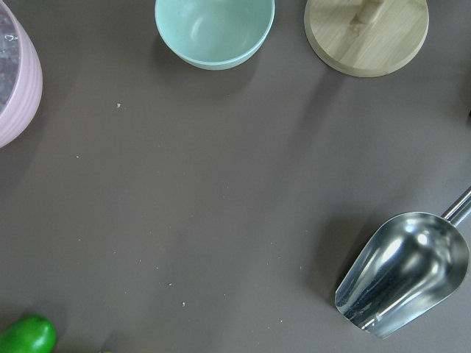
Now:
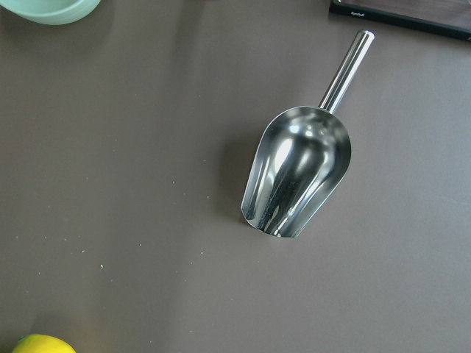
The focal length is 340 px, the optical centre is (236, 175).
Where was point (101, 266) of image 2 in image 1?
[183, 304]
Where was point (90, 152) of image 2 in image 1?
[201, 193]
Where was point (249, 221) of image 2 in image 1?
[338, 306]
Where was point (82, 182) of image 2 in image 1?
[187, 218]
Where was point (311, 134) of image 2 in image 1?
[425, 240]
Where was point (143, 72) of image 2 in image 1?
[270, 130]
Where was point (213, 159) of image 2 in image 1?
[315, 232]
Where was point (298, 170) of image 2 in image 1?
[403, 271]
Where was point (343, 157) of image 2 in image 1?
[454, 276]
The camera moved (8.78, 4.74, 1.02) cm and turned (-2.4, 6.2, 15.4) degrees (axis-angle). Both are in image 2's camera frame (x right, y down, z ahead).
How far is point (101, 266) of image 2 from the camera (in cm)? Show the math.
In image 1: (183, 304)
Lens distortion: small
With the camera's turn undone = (183, 304) rotated by (2.4, -6.2, -15.4) degrees = (181, 304)
Shift in x = 181 - 101 = 80 px
Pixels from centre = 181 - 236 = -55 px
Depth = (focal length * move right - pixels from centre * move ahead) / shift = (340 * 8.78 - (-55) * 1.02) / 80 = (2985.2 - (-56.1)) / 80 = 3041.3 / 80 = 38.0 cm
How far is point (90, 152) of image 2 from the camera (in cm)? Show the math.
In image 1: (201, 193)
Lens distortion: small
With the camera's turn undone = (201, 193) rotated by (2.4, -6.2, -15.4) degrees = (168, 193)
Shift in x = 168 - 90 = 78 px
Pixels from centre = 168 - 236 = -68 px
Depth = (focal length * move right - pixels from centre * move ahead) / shift = (340 * 8.78 - (-68) * 1.02) / 78 = (2985.2 - (-69.36)) / 78 = 3054.56 / 78 = 39.2 cm
